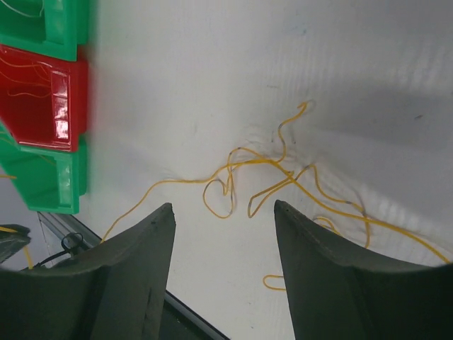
Input: Is the claim 'the red bin at column 43, row 88 is not on the left side of the photo' correct?
Output: no
Input: Which half of the photo would a careless crop have to discard to lose the red bin at column 43, row 88, right or left?
Output: left
